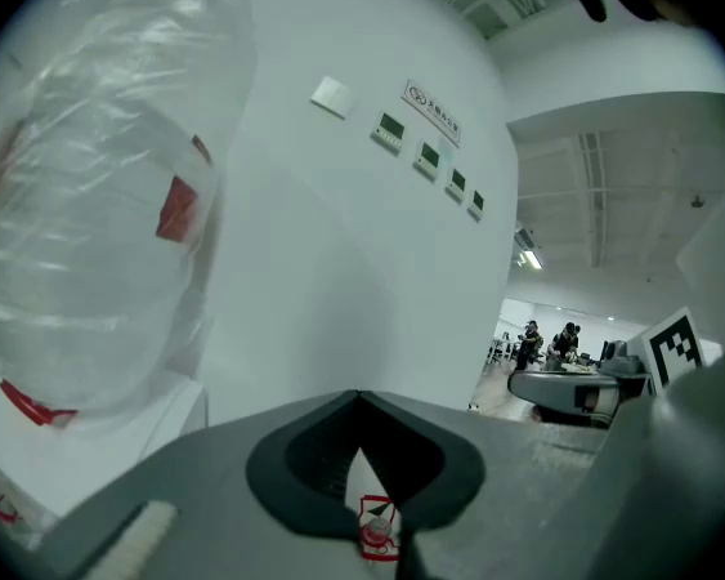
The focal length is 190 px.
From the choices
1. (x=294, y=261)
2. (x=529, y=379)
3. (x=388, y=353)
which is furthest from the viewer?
(x=388, y=353)

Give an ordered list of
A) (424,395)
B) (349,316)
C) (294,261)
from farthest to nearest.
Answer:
1. (424,395)
2. (349,316)
3. (294,261)

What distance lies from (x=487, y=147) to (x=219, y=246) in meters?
0.963

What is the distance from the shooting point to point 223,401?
297 mm

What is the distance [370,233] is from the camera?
407mm

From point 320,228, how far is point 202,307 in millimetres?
252

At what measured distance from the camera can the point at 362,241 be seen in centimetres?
40.0

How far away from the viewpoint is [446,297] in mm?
554

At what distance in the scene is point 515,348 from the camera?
14.922ft

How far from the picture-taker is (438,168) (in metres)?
0.482

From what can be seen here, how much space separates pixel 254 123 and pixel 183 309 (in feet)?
1.153

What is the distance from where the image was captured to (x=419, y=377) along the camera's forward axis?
0.544 metres

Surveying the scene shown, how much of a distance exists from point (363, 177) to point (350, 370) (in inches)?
16.92

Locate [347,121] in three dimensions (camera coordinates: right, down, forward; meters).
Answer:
(-0.031, -0.363, 0.343)

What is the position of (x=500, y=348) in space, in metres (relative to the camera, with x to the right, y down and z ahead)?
(3.808, 1.607, 4.618)

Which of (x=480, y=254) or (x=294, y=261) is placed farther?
(x=480, y=254)

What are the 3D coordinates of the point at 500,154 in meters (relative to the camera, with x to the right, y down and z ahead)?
(0.623, -0.614, 0.668)

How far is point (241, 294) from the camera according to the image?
30.1 cm

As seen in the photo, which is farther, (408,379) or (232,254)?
(408,379)

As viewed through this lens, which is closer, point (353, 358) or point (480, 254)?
point (353, 358)

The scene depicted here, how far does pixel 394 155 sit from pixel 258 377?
57.1 centimetres

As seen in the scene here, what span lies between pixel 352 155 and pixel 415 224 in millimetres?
220

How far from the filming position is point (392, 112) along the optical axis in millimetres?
389
